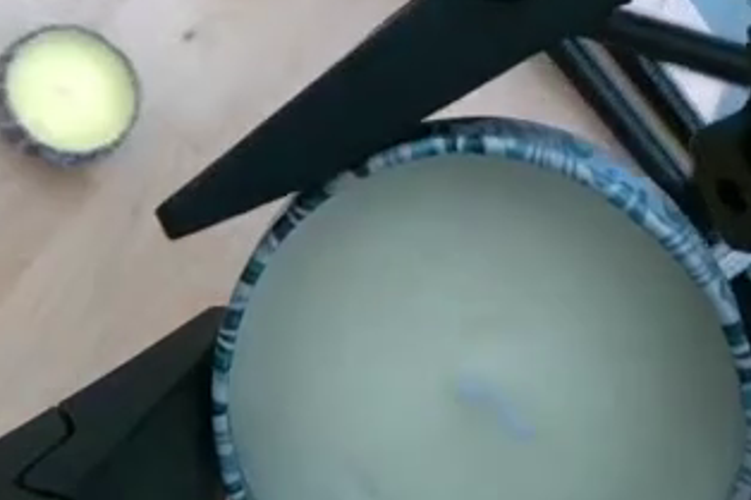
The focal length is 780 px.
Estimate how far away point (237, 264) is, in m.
0.414
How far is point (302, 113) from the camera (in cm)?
8.9
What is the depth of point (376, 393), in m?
0.089
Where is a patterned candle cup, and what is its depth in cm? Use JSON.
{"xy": [491, 381], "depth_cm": 8.8}
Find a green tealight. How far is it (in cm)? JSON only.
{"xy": [68, 92], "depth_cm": 34.5}
